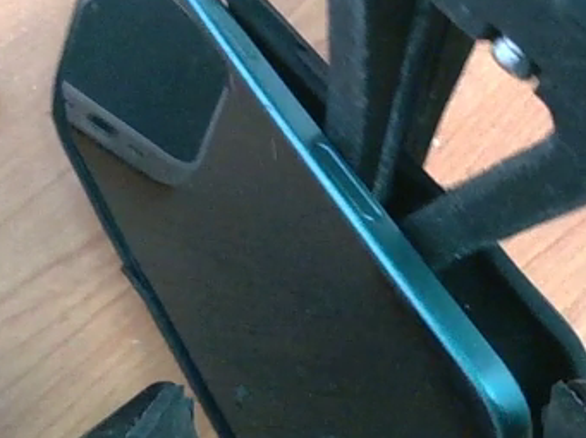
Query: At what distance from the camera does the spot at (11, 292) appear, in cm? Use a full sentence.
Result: The depth at the spot at (11, 292) is 19.3 cm.
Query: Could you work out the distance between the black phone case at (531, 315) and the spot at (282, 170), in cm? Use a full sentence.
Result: Between the black phone case at (531, 315) and the spot at (282, 170), the distance is 4.9 cm.
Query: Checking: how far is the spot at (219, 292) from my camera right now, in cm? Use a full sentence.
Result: The spot at (219, 292) lies at roughly 14.6 cm from the camera.
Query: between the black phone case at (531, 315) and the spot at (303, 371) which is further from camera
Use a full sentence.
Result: Looking at the black phone case at (531, 315) and the spot at (303, 371), the one further back is the spot at (303, 371).
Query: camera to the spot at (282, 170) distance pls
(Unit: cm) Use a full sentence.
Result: From the lens, the spot at (282, 170) is about 11.9 cm away.
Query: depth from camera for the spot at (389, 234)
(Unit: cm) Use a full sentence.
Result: The estimated depth of the spot at (389, 234) from the camera is 10.7 cm.
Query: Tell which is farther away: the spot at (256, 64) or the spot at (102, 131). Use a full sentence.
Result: Between the spot at (256, 64) and the spot at (102, 131), the one lying at greater depth is the spot at (102, 131).
